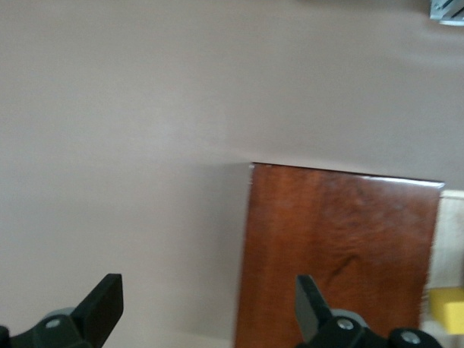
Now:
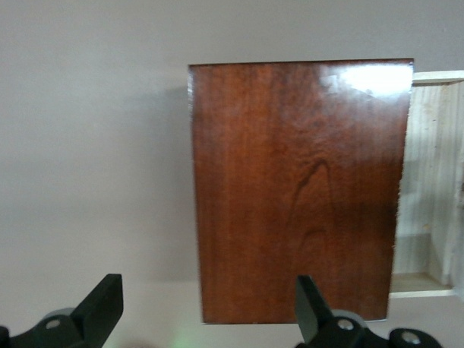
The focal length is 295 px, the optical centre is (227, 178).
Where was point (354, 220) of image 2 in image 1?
[380, 314]
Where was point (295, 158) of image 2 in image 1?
[331, 250]
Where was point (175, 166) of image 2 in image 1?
[220, 229]
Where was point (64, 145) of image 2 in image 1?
[130, 196]
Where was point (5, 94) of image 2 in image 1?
[94, 149]
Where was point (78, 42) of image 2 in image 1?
[159, 116]
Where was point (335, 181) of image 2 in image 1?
[365, 275]
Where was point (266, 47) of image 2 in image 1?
[315, 140]
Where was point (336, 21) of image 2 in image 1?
[378, 126]
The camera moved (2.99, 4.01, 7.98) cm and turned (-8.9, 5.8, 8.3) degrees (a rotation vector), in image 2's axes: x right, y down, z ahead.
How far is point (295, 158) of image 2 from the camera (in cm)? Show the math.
Same point in image 1: (331, 250)
Lens distortion: small
Without the rotation = (331, 250) rotated by (8.9, -5.8, -8.3) degrees = (302, 189)
Shift in y = 189 - 158 = 31 px
Pixels from centre = 189 - 178 = 11 px
Depth = (focal length * move down - pixels from centre * move ahead) / shift = (295 * 4.01 - 11 * 7.98) / 31 = (1182.95 - 87.78) / 31 = 1095.17 / 31 = 35.3 cm
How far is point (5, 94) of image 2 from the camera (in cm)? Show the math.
Same point in image 1: (94, 149)
Lens distortion: small
Without the rotation = (94, 149) rotated by (8.9, -5.8, -8.3) degrees = (46, 122)
Shift in x = 46 - 5 = 41 px
Pixels from centre = 46 - 227 = -181 px
Depth = (focal length * move right - pixels from centre * move ahead) / shift = (295 * 2.99 - (-181) * 7.98) / 41 = (882.05 - (-1444.38)) / 41 = 2326.43 / 41 = 56.7 cm
